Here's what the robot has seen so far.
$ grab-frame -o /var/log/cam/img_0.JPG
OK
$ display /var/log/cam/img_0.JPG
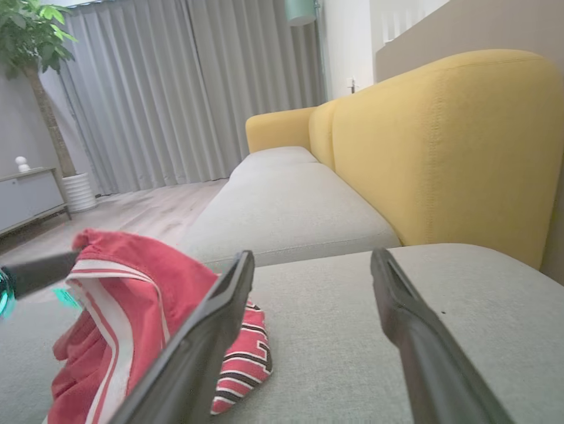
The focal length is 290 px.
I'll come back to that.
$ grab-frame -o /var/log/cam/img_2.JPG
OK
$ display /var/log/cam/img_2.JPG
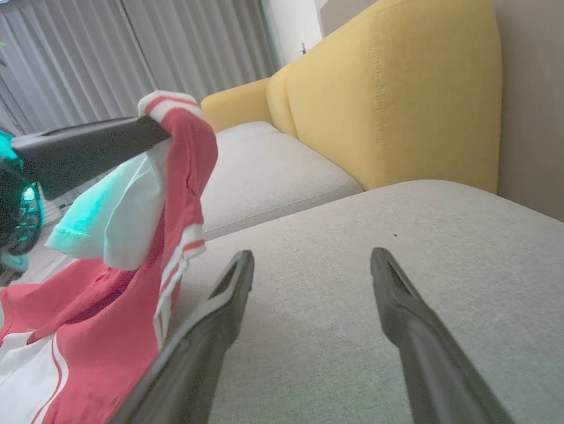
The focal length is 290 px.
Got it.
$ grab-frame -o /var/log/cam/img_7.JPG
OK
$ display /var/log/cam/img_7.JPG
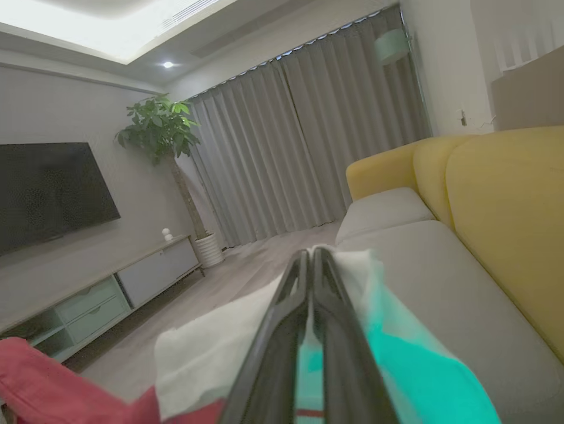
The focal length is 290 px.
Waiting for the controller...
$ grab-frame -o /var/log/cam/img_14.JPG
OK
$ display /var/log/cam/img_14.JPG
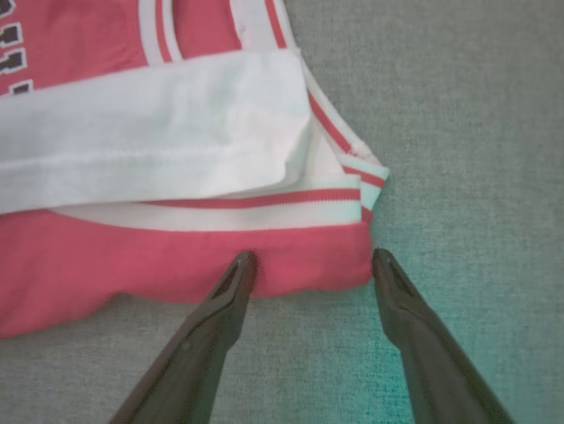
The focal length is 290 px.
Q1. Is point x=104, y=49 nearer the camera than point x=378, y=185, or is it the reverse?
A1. point x=378, y=185

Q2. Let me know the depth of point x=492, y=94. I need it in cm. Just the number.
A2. 11

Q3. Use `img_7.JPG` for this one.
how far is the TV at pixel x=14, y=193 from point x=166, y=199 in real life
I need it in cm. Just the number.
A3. 148

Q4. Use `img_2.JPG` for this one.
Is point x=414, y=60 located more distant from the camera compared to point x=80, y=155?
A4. yes

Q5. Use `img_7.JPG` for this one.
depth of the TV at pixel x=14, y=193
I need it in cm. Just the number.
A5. 211

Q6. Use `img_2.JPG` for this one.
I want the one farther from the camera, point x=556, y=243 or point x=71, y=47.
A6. point x=71, y=47

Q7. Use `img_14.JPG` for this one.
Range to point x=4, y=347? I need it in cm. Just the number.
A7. 12

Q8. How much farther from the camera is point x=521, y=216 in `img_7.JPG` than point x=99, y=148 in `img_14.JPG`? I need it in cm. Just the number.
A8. 48

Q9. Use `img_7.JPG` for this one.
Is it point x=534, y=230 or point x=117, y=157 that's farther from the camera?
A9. point x=117, y=157

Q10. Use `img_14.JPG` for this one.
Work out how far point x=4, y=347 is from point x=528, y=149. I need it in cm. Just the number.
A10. 23

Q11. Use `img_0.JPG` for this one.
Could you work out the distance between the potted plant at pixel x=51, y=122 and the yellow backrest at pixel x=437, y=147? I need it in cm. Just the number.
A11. 369

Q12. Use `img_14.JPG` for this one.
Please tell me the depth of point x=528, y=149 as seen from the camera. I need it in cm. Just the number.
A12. 11

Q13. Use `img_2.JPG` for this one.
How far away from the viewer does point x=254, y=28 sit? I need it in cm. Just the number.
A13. 342

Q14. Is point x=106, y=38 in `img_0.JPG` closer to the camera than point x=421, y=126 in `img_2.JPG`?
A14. no

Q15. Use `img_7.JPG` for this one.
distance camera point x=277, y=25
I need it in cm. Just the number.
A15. 344

